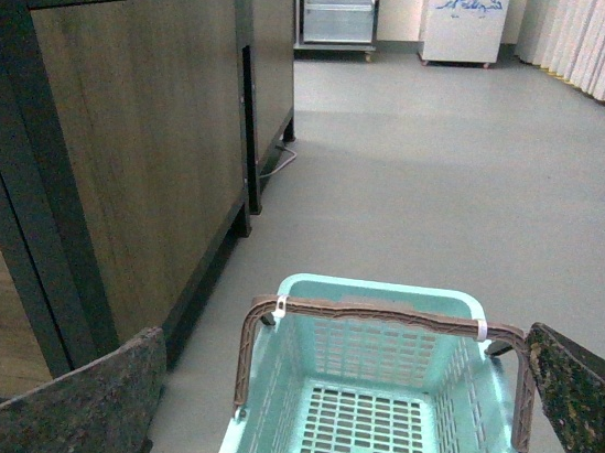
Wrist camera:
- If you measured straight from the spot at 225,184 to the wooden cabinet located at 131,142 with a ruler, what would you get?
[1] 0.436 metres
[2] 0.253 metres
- [1]
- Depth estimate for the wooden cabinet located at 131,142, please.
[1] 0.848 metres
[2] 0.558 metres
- [2]
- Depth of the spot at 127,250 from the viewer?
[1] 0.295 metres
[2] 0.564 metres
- [2]
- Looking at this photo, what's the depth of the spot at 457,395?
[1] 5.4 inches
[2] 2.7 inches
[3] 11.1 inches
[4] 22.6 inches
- [4]
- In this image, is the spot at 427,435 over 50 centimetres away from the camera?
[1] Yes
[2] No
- [1]
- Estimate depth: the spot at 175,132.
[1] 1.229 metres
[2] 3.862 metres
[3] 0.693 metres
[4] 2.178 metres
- [3]
